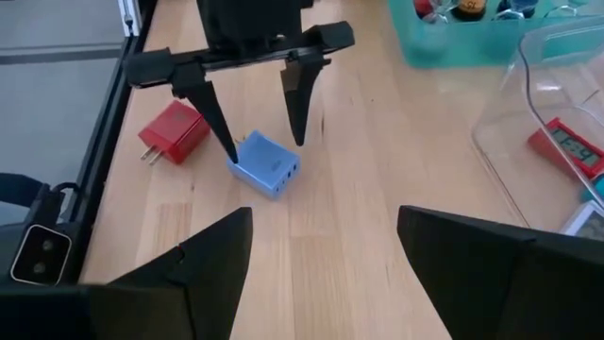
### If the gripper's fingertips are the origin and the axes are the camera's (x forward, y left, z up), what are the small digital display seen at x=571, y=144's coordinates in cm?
(19.6, -26.1, 4.2)

